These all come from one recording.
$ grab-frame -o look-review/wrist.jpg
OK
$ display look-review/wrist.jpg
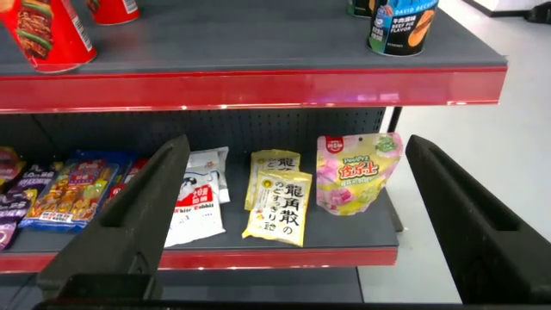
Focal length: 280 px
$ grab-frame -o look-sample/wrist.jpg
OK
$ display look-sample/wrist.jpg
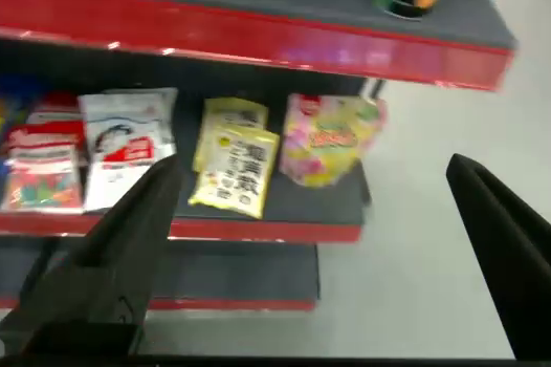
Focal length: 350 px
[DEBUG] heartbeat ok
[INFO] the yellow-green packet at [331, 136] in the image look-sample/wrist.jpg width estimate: 0.154m
